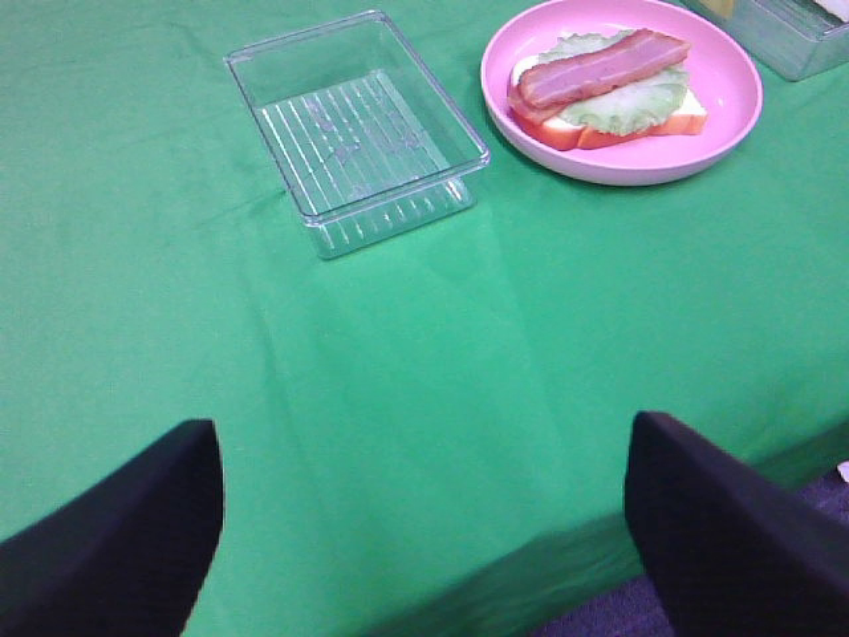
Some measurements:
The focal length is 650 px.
Is the bacon on the gripper's right or left side?
right
How far into the scene is the bacon, counting from the camera? In centimeters, please. Leave out the unit.
49.3
Figure out if the end effector must move up or down in its own image frame to point at the bacon.
up
